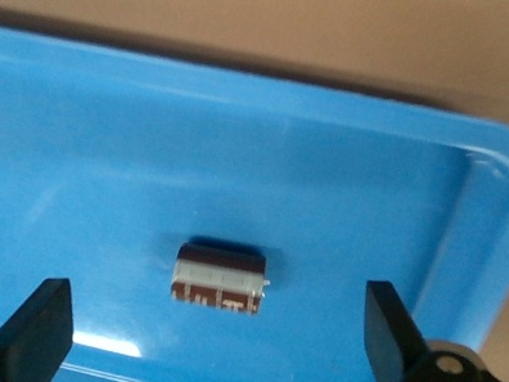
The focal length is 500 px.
Q1. What is the true 3D distance from the blue tray at column 477, row 191 to the capacitor at column 216, row 278?
A1. 5.3 inches

Q2. how wide the capacitor is?
A2. 1.9 inches

Q3. How far does the camera sit from the capacitor?
A3. 10.1 inches

Q4. Range to the blue tray?
A4. 9.3 inches

